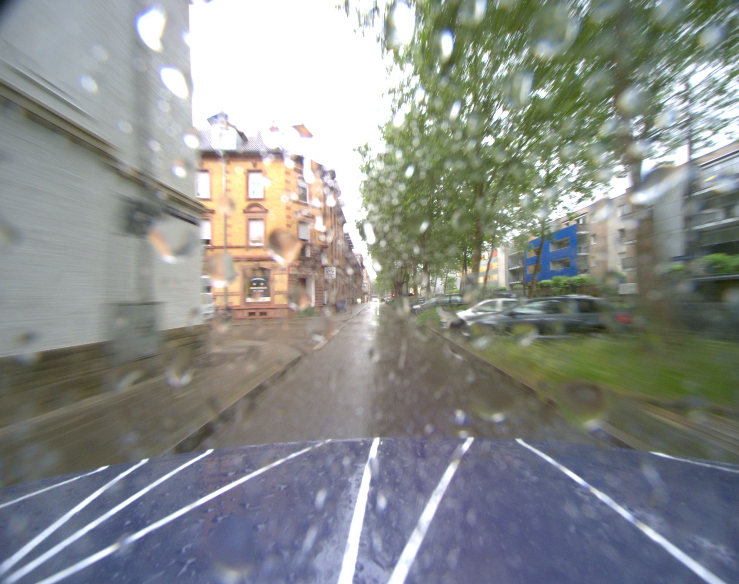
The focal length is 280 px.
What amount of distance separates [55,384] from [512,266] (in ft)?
197

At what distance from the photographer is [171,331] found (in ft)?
20.2

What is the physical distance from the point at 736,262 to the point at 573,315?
2459 centimetres

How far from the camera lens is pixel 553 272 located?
40617 mm

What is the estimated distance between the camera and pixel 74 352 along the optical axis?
396 cm

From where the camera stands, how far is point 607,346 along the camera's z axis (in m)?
6.60

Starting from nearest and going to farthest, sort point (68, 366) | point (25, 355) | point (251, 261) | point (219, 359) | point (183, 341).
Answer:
point (25, 355)
point (68, 366)
point (183, 341)
point (219, 359)
point (251, 261)

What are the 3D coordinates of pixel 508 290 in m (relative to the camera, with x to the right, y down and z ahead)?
(27.63, -0.21, 54.50)

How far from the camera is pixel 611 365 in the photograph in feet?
17.8

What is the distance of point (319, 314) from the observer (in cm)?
2121

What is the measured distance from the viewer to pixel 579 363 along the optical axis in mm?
5544

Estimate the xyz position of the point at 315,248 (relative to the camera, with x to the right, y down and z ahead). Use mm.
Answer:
(-3893, -3132, 20370)

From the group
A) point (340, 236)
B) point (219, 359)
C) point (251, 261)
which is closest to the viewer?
point (219, 359)

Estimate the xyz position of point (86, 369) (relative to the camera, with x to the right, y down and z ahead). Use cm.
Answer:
(-402, 110, 403)

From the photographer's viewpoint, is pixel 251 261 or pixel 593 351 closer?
pixel 593 351

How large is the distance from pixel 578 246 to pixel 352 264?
32645mm

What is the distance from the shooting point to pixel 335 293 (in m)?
28.4

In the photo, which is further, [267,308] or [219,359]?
[267,308]

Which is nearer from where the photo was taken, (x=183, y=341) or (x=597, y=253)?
(x=183, y=341)

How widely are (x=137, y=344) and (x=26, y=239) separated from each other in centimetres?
202

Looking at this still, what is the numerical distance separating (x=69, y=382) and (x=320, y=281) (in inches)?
694

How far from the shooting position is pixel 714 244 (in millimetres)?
22046

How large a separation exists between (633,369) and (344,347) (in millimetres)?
7222
